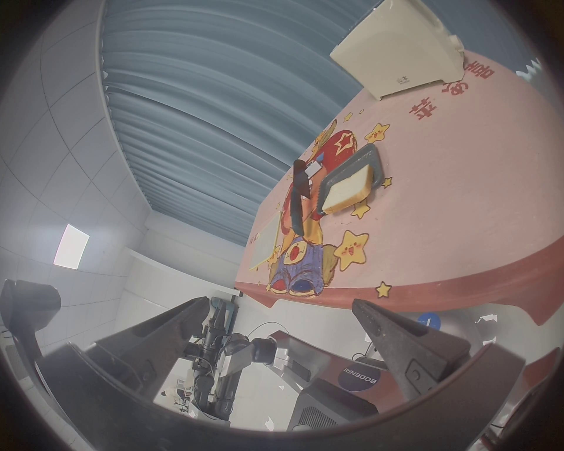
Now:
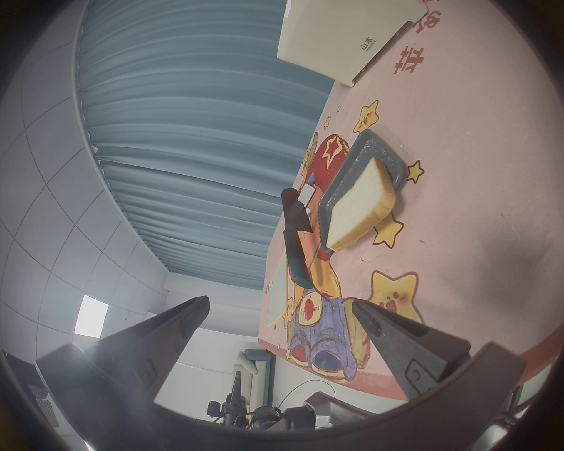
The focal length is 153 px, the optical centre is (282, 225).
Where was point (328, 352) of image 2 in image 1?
[305, 280]
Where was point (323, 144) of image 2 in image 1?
[339, 133]
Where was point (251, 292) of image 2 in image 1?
[228, 244]
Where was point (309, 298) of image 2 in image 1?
[296, 245]
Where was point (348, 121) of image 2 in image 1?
[364, 127]
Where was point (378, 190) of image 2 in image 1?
[362, 184]
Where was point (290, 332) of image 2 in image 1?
[273, 271]
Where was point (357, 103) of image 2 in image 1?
[376, 116]
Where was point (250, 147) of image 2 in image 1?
[268, 106]
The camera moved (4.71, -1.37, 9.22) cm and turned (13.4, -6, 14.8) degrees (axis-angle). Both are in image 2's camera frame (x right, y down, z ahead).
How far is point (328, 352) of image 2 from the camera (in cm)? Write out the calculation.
Same point in image 1: (305, 280)
Lens distortion: too large to triangulate
Depth by eye ≈ 15.6 cm
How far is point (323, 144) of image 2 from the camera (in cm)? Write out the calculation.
Same point in image 1: (339, 133)
Lens distortion: too large to triangulate
Depth by eye ≈ 34.4 cm
